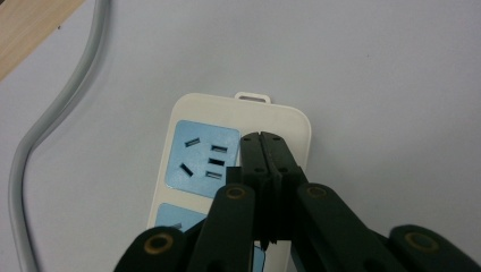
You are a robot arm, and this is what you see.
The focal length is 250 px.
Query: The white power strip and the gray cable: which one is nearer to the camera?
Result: the white power strip
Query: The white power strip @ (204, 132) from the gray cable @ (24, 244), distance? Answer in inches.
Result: roughly 6.5 inches
